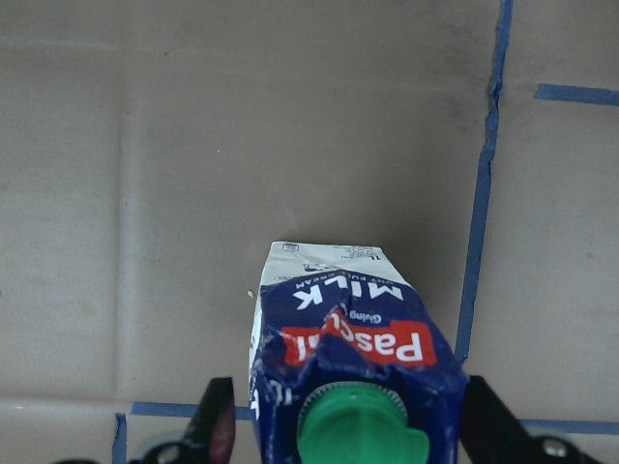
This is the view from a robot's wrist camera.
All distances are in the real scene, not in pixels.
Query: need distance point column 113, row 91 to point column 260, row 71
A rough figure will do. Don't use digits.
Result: Four inches.
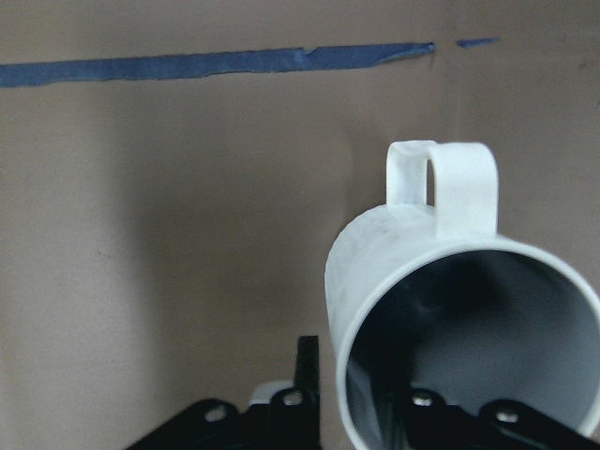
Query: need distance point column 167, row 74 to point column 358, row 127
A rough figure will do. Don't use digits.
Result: Four inches.
